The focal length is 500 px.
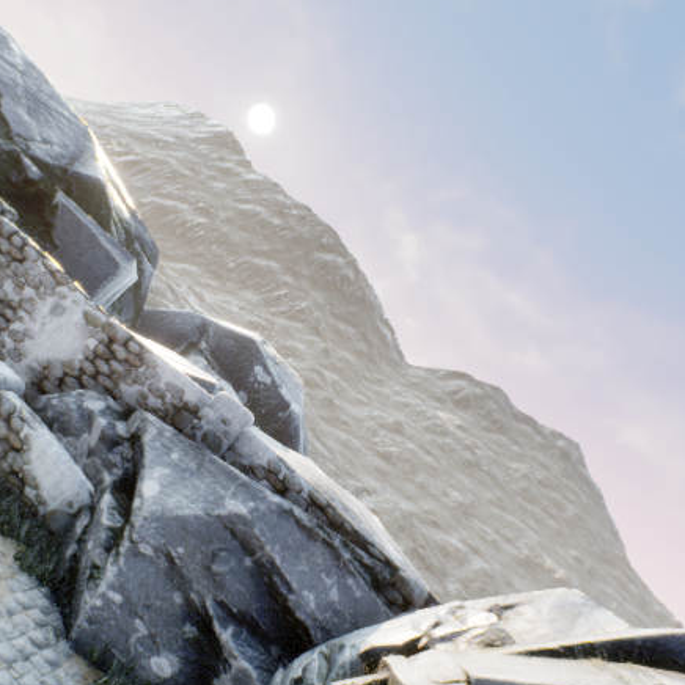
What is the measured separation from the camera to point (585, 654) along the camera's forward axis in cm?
519

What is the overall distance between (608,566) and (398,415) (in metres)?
42.4

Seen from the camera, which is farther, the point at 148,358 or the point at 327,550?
the point at 148,358

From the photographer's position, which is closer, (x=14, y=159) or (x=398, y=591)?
(x=398, y=591)

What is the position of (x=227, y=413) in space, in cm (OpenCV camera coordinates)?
(-193, 118, 811)

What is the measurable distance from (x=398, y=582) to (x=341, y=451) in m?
39.7

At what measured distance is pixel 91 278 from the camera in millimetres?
11705

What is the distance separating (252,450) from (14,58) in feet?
44.5

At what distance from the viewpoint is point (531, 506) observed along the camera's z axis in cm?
8100

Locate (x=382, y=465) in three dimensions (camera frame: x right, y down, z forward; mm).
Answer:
(3854, 12918, 53365)

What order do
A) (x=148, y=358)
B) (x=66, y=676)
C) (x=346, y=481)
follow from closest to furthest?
(x=66, y=676) < (x=148, y=358) < (x=346, y=481)

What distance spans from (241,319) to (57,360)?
57.0 meters

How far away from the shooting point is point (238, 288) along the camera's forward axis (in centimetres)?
7812

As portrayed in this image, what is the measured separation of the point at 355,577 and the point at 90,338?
232 inches

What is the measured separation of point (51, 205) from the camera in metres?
11.6

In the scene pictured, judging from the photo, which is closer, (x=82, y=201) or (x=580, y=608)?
(x=580, y=608)

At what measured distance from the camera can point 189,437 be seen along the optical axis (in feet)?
26.2

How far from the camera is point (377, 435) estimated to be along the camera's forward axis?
60173 millimetres

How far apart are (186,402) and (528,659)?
5799 millimetres

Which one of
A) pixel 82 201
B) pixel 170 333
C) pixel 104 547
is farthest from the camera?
pixel 170 333

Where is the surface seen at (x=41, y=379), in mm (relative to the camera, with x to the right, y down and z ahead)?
(-5273, 652, 8249)

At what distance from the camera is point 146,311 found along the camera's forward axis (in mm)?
18623

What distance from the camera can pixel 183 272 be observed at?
72291 mm
